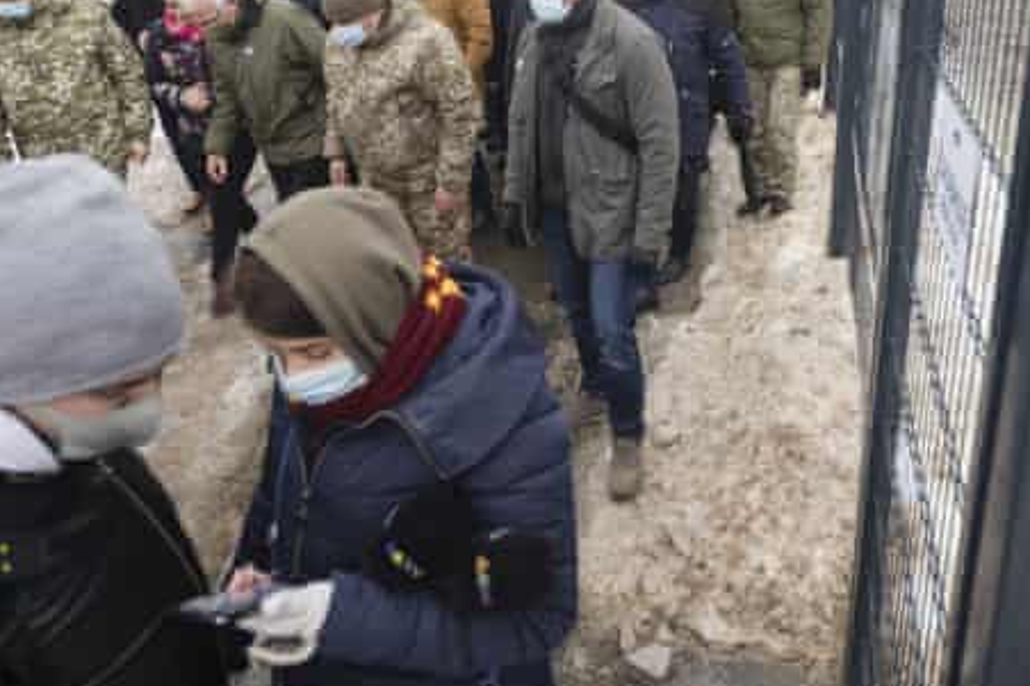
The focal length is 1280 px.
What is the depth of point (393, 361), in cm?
151.9
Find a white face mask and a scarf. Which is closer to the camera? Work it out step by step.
White face mask: pixel (99, 429), depth ≈ 135.6 cm
Scarf: pixel (404, 349), depth ≈ 152.1 cm
Comparison: 135.6 < 152.1
Closer to the camera: white face mask
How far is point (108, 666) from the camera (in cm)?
136.3
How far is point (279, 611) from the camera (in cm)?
151.3
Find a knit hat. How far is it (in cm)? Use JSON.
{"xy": [58, 286], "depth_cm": 129.4}
